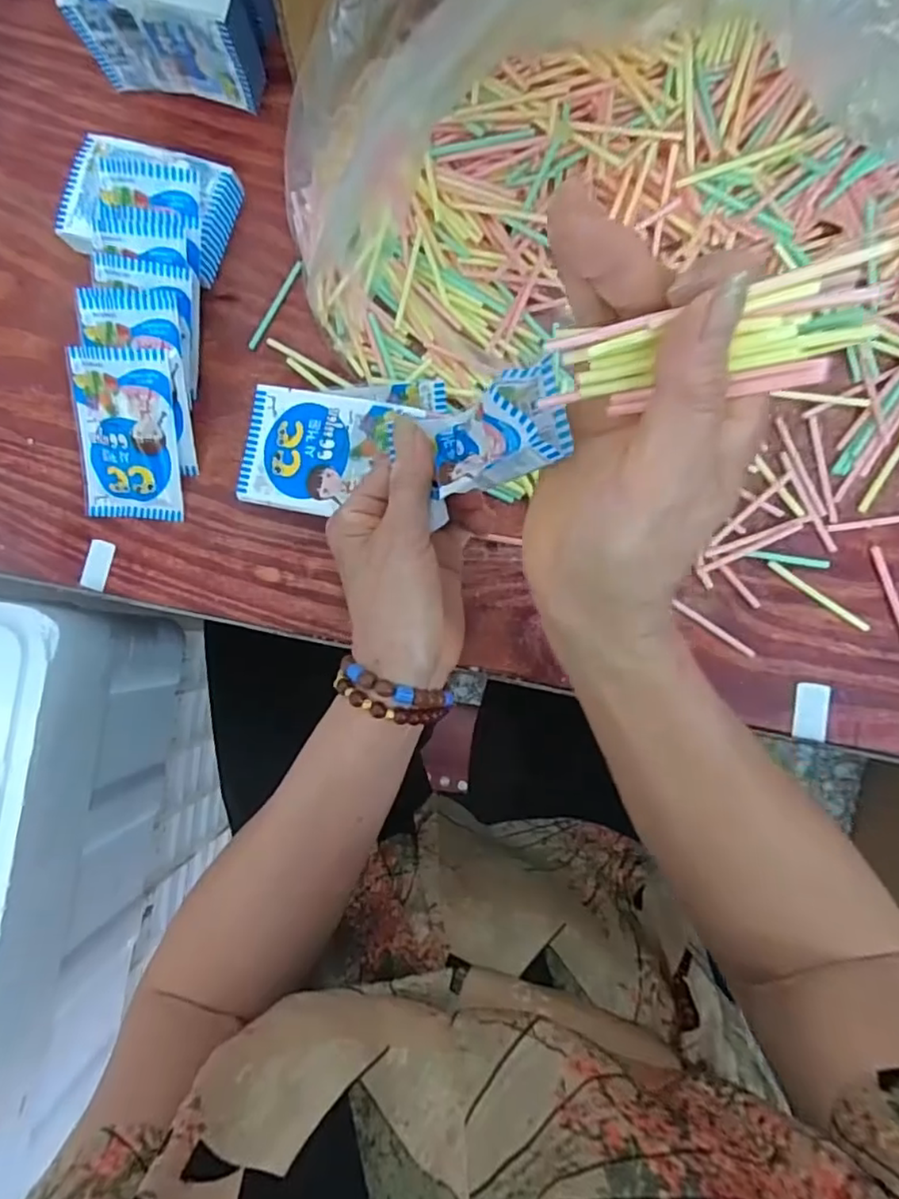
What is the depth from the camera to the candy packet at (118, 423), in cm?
39.0
